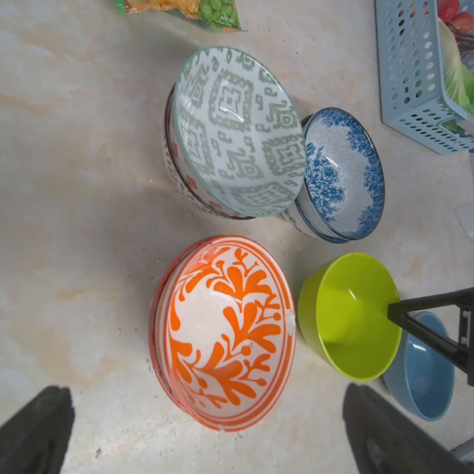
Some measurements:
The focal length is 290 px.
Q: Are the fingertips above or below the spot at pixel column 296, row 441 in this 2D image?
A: above
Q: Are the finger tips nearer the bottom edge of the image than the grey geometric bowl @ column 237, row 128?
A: yes
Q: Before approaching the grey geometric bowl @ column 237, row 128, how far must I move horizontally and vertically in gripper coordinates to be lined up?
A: right by 0.037 metres / up by 0.042 metres
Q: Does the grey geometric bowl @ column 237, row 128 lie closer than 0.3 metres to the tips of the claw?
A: yes
